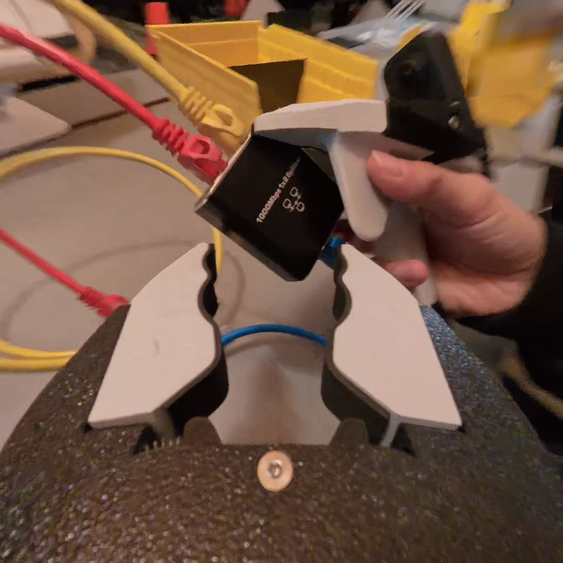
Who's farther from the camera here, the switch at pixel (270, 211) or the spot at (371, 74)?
The spot at (371, 74)
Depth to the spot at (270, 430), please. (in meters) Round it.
0.19 m
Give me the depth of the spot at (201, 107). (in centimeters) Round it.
11 cm
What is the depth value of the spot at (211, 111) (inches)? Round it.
4 in
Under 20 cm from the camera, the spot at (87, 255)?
No
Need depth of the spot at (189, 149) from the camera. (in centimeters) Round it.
11 cm
